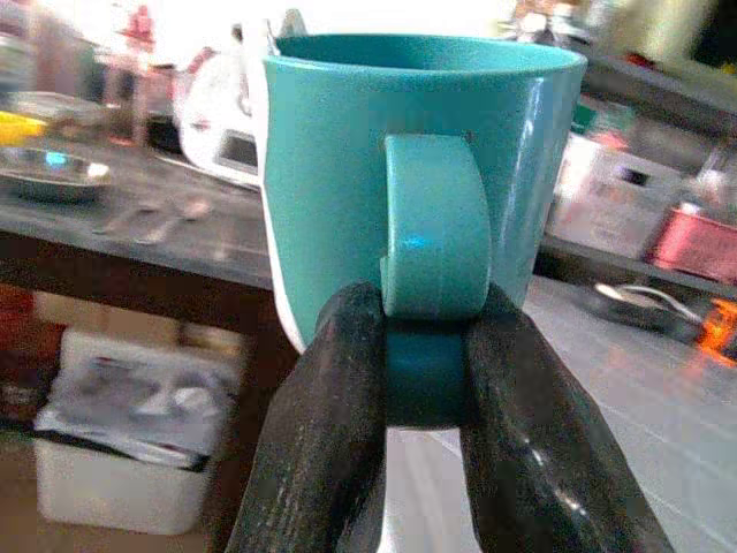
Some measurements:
**Measure the teal mug at (403, 173) to point (159, 254), straight line. A rough figure will do.**
19 inches

**How far is point (691, 272) to point (450, 247)? A rough figure will do.**
44 inches

**How much distance separates the camera from point (628, 84)? A rough figure will do.**
35 inches

**i need the depth for point (450, 247)
A rough figure will do.**
3 inches

**Identify the one closer to the camera: the teal mug at (403, 173) or point (159, 254).**
The teal mug at (403, 173)

**Can you measure point (311, 84) to point (121, 350)? A rough figure will do.**
43 inches

